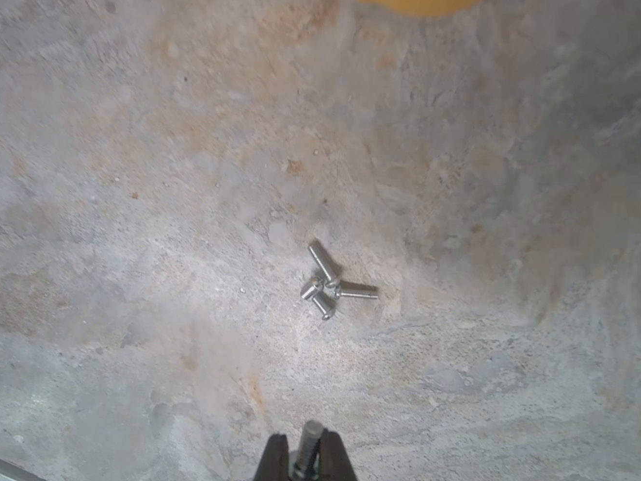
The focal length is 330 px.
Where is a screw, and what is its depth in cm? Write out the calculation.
Pixel: (317, 251)
Edges: (313, 241), (334, 287)
Size in pixels = sqrt((334 - 313)^2 + (287 - 241)^2) = 51 px
Physical size ≈ 2.5 cm
Depth = focal length * physical size / size in pixels = 330 * 2.5 / 51 = 16.2 cm
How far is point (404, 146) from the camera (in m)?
0.16
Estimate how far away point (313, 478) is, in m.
0.10
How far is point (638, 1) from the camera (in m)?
0.13
